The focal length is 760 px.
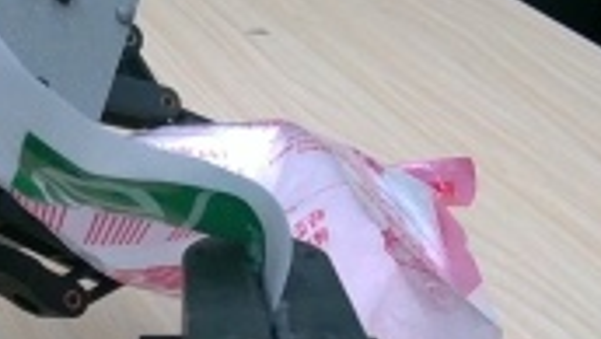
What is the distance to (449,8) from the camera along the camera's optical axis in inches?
24.24

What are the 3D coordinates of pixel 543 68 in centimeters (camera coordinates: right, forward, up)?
(16.4, 56.7, 6.8)

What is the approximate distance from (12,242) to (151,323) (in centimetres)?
15.7

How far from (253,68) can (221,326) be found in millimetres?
442

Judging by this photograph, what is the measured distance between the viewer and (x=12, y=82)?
12.3 centimetres

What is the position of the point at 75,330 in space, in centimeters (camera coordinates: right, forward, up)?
(-10.2, 32.9, -7.3)

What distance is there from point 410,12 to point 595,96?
0.475 feet

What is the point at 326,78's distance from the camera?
1.702 ft

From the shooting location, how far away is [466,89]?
0.532 metres

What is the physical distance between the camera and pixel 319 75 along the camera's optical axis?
520mm

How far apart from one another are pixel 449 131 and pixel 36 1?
376 millimetres

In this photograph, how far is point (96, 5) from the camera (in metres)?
0.152

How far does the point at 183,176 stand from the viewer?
0.096 meters

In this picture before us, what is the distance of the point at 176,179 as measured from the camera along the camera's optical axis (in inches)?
3.81

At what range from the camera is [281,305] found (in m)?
0.092

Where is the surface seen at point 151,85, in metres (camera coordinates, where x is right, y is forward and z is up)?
(-0.045, 0.225, 0.025)
